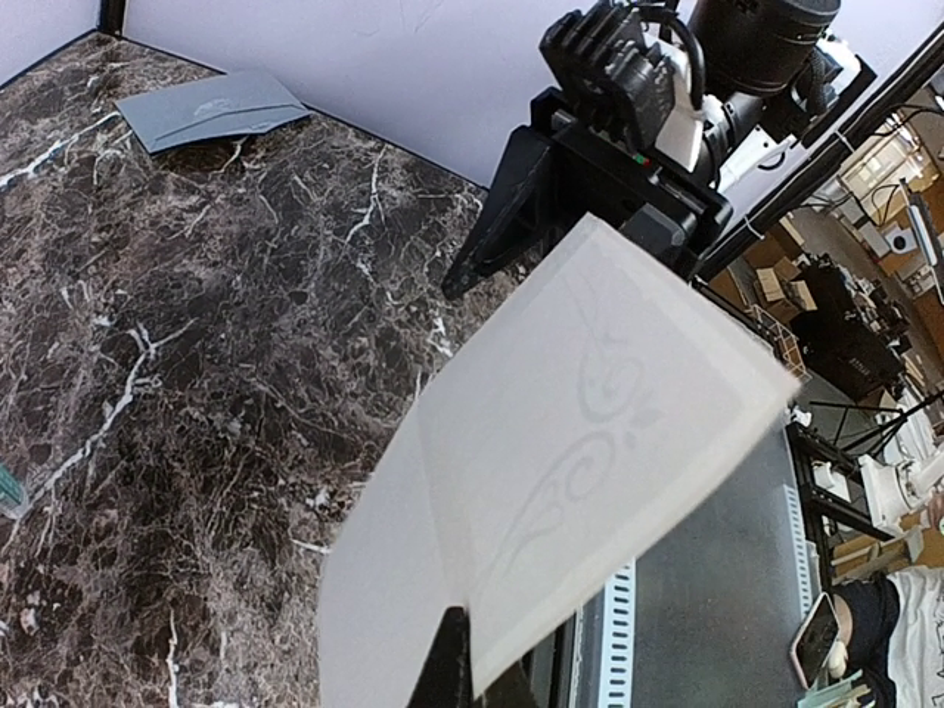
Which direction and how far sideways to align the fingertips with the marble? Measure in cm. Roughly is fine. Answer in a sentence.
I'd say 19 cm to the left.
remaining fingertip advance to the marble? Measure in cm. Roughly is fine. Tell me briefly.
About 29 cm, forward only.
